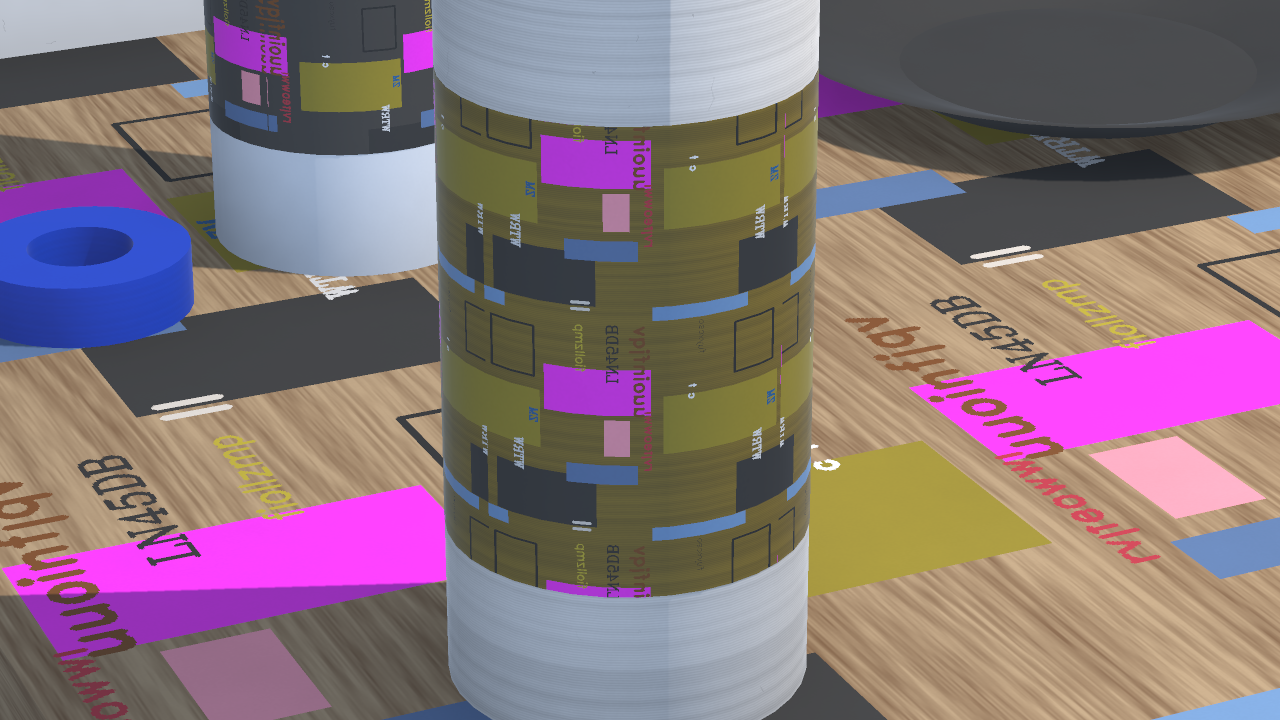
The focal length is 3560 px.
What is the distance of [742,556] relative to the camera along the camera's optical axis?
2.705ft

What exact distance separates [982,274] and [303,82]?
0.217 meters

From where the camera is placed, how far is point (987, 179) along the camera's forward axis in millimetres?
1177

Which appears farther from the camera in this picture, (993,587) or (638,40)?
(993,587)

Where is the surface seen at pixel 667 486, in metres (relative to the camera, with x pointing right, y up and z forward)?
(0.006, -0.029, 0.808)

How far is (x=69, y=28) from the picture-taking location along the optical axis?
4.255 ft

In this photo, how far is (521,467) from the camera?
2.667ft

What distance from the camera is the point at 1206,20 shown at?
131.1 centimetres

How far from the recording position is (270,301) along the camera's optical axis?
3.551 feet

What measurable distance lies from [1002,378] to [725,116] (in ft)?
0.895

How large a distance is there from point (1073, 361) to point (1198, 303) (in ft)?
0.200

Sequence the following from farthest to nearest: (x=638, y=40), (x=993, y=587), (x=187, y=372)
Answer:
(x=187, y=372) > (x=993, y=587) > (x=638, y=40)

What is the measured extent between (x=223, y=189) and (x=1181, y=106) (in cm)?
34.0

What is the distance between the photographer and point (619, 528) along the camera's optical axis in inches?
31.94

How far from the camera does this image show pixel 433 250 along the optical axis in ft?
3.633

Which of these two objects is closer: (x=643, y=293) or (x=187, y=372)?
(x=643, y=293)

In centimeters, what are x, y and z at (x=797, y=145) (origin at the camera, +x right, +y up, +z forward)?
(3.5, 4.8, 79.8)

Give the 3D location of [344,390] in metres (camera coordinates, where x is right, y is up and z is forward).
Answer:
(-0.085, -0.009, 1.022)

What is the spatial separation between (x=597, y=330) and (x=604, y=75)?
60 millimetres

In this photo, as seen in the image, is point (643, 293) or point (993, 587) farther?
point (993, 587)

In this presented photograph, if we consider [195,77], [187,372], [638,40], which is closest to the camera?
[638,40]

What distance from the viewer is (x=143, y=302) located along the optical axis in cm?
105.3

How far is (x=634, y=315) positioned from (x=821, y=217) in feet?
1.190
